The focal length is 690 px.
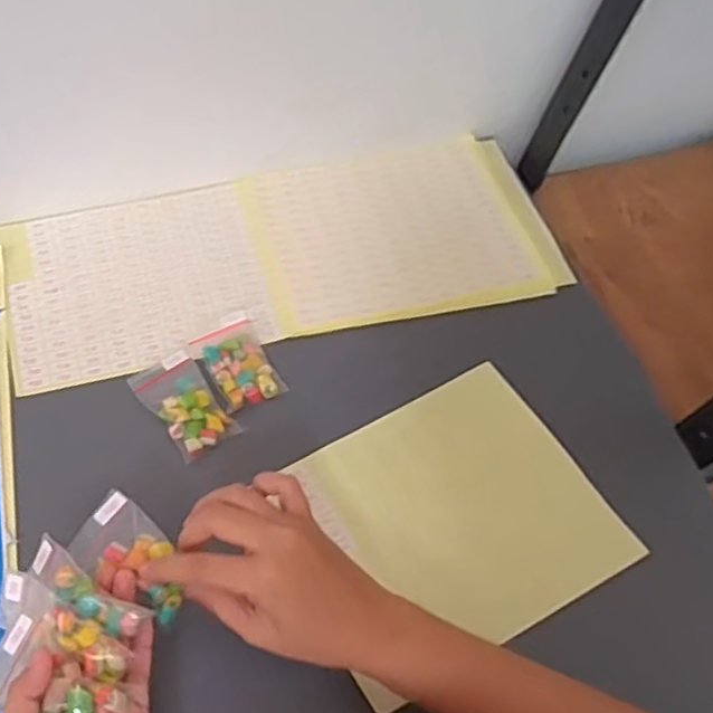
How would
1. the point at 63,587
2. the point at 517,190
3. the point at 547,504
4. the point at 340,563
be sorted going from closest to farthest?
the point at 63,587 → the point at 340,563 → the point at 547,504 → the point at 517,190

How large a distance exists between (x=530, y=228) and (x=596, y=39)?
0.133m

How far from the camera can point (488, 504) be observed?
0.489 metres

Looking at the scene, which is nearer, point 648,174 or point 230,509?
point 230,509

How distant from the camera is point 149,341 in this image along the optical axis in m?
0.512

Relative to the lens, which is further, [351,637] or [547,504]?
[547,504]

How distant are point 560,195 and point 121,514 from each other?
49.8 cm

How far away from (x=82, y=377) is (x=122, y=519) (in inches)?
6.26

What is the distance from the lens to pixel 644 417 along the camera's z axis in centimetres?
55.8

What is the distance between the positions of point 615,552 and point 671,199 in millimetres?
387

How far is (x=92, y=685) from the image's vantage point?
0.303 m

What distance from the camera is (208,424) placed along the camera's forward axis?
1.550ft

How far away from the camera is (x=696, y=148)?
0.772 meters

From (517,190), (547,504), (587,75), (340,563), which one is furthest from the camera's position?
(517,190)

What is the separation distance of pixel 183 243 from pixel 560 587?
377 millimetres

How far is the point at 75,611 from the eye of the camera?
1.031 feet

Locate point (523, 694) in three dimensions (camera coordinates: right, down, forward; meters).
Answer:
(0.078, 0.167, 0.345)

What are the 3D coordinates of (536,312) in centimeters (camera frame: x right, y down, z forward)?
(13.1, -2.8, 60.0)

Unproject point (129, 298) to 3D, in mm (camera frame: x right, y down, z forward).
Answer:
(-181, -44, 531)

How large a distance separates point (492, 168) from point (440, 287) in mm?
144

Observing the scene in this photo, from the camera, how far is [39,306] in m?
0.509

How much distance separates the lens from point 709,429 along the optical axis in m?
0.539
